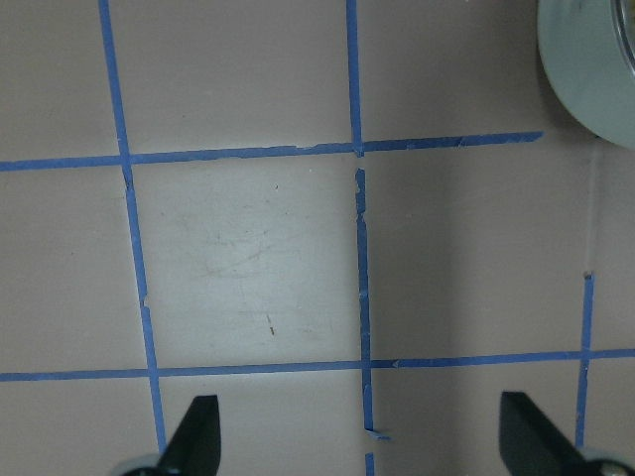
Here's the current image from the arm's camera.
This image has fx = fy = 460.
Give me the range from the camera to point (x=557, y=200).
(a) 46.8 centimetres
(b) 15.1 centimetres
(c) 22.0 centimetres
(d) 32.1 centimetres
a
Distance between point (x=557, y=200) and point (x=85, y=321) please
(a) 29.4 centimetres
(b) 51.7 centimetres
b
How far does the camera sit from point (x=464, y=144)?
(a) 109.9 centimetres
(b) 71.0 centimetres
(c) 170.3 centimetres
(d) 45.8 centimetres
d
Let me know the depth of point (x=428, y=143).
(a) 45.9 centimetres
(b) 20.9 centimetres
a
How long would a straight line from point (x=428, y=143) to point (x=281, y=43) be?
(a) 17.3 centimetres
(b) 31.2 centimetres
a
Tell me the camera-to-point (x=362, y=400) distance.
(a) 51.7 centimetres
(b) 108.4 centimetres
a
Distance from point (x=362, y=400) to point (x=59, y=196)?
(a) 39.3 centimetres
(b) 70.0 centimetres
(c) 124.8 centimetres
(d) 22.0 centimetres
a
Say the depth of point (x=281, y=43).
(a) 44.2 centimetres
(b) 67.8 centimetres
a
